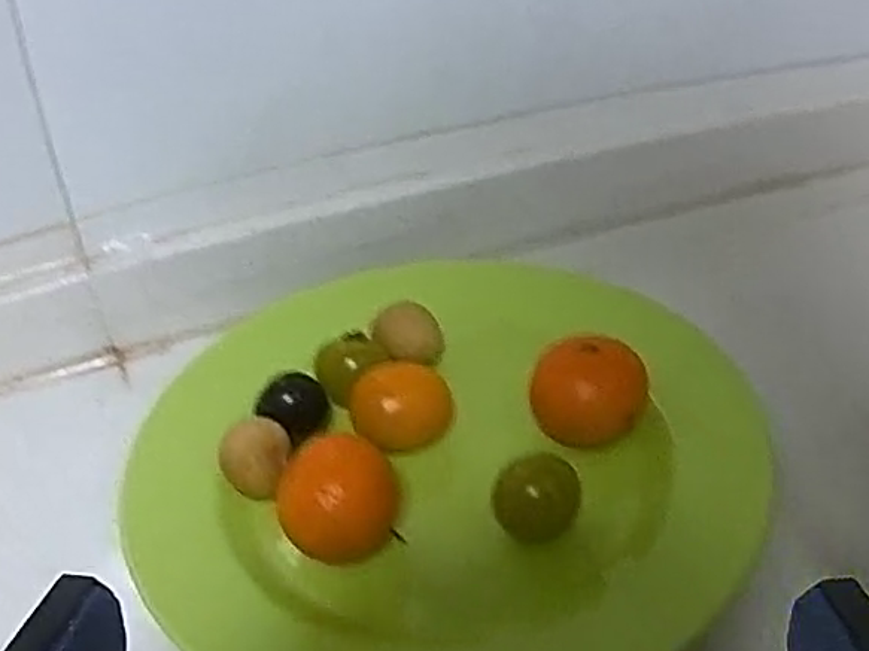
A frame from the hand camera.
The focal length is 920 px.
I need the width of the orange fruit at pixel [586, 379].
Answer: 4.0 cm
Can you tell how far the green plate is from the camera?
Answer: 25.6 cm
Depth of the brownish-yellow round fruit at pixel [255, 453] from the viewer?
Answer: 29.4 cm
